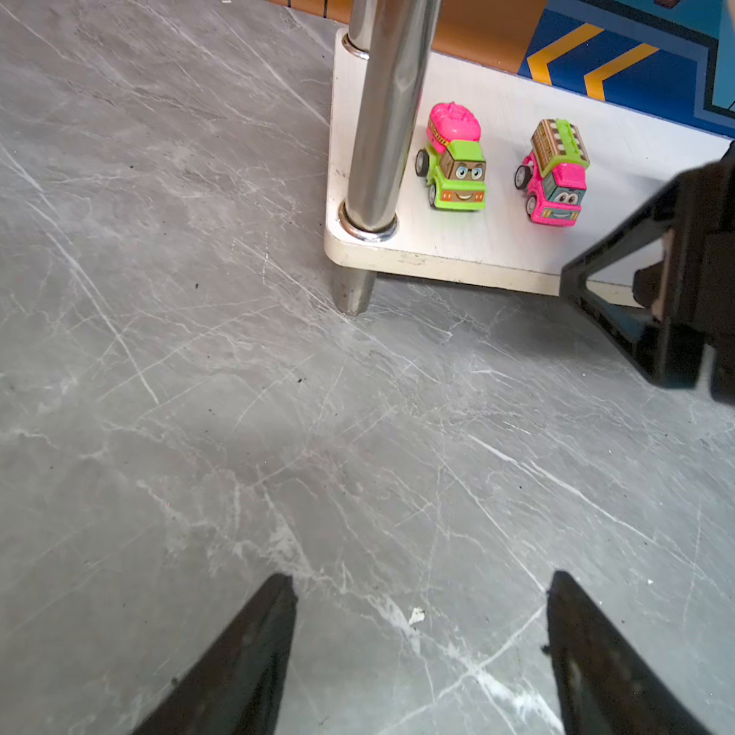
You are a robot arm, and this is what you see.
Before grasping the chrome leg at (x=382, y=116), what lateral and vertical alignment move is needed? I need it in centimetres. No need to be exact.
left by 2, up by 10

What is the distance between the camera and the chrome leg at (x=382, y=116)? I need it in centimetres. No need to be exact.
16

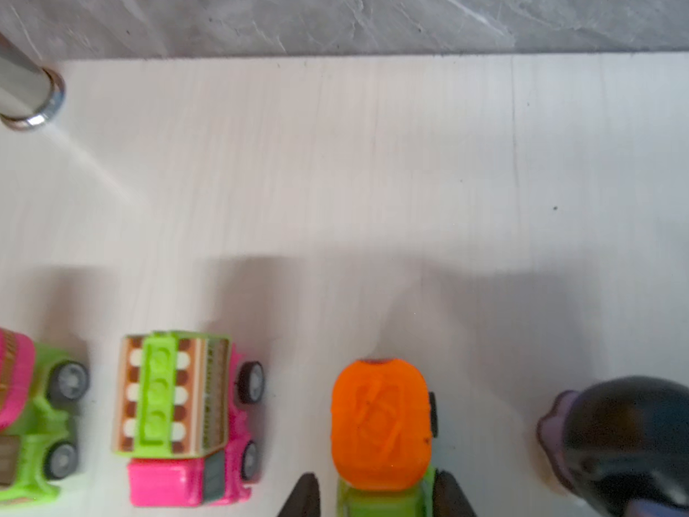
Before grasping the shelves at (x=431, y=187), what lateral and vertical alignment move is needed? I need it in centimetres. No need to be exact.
right by 2, up by 5

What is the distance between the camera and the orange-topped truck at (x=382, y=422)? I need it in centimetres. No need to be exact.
9

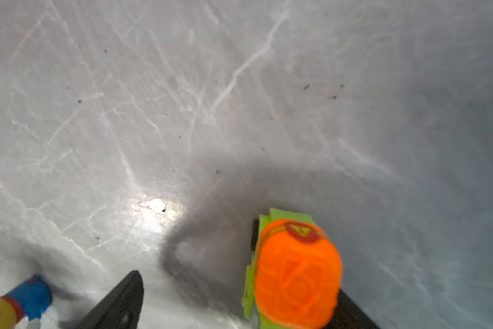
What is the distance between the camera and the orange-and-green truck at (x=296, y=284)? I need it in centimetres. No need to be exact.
6

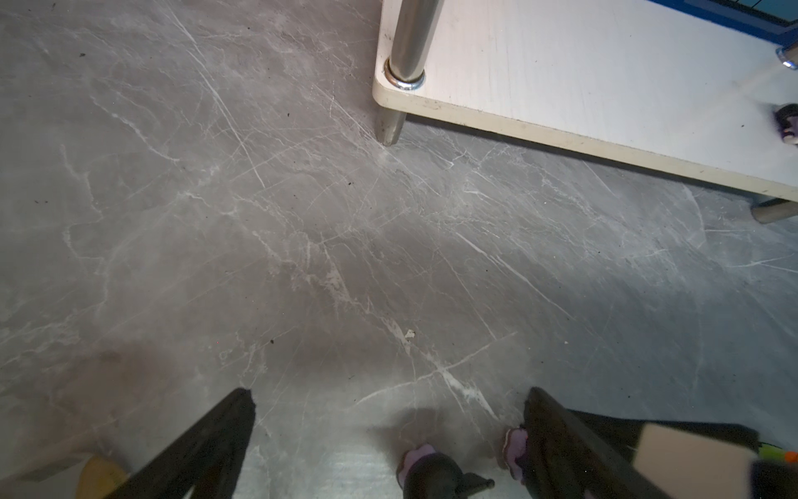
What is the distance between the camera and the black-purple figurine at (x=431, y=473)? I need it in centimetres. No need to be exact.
15

